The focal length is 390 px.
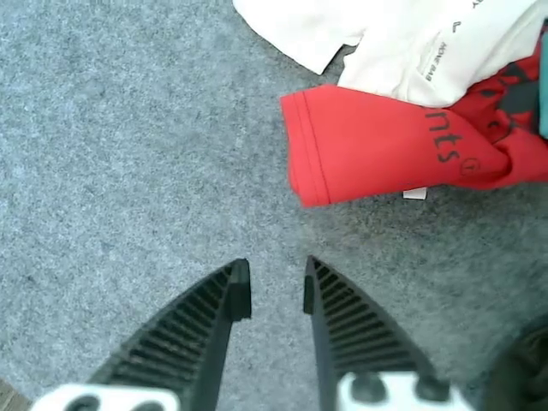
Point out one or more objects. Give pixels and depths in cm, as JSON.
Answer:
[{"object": "red shirt", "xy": [377, 146], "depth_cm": 21.4}, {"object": "white shirt", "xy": [412, 43], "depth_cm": 22.4}]

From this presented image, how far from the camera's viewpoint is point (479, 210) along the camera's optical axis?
0.26 m

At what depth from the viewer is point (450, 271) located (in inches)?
10.31

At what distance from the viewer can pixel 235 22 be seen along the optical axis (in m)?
0.27

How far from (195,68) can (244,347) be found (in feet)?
0.65

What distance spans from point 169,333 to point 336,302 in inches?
1.81

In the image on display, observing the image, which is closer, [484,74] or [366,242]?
[484,74]

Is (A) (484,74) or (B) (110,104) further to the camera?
(B) (110,104)

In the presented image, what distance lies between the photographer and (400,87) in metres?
0.23

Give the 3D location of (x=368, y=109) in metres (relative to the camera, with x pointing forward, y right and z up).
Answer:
(0.227, 0.056, 0.057)

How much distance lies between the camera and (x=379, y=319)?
100mm

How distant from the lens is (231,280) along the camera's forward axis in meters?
0.12

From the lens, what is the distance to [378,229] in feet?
0.87

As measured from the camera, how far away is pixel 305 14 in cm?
24.1

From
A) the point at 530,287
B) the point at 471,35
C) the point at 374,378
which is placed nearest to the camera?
the point at 374,378

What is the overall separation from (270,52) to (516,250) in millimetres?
213

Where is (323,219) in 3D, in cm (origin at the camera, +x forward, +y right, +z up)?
(26.7, 3.5, -0.9)

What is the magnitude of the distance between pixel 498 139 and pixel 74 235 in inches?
11.32
